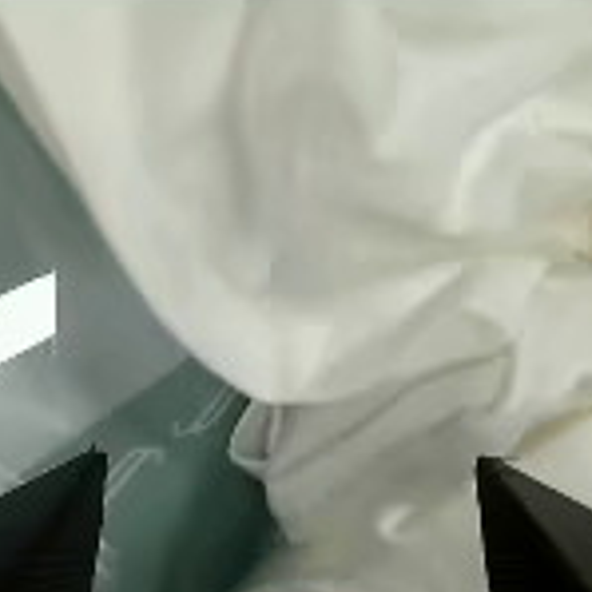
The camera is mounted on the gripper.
> Work out how far the spot at pixel (113, 315) is from the camera's viewpoint.
A: 19.6 cm B: 13.5 cm
A
> Can you tell how far the spot at pixel (224, 29) is from the camera?
A: 19.3 cm B: 8.9 cm
A
> Is the spot at pixel (264, 133) less than 10 cm out from the lens?
A: No B: Yes
A
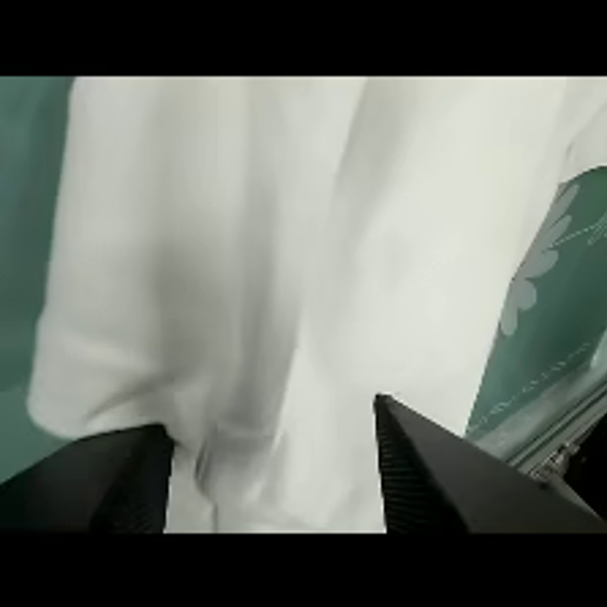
> Work out how far the spot at pixel (210, 164) is from the camera's viewpoint.
A: 30.6 cm B: 15.8 cm C: 8.1 cm D: 59.4 cm
B
> Can you tell how far the spot at pixel (510, 289) is from the camera?
A: 32.0 cm B: 17.8 cm C: 9.9 cm
A
> Is the spot at pixel (219, 170) less than 30 cm out from the lens?
A: Yes B: No
A
